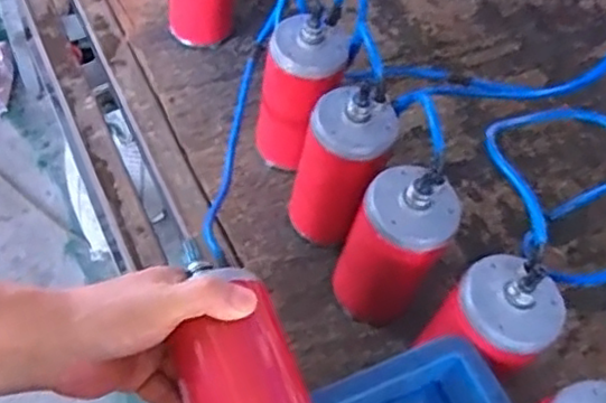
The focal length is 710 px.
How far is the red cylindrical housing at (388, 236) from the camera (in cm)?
63.5
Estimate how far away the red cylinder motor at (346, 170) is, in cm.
68.3
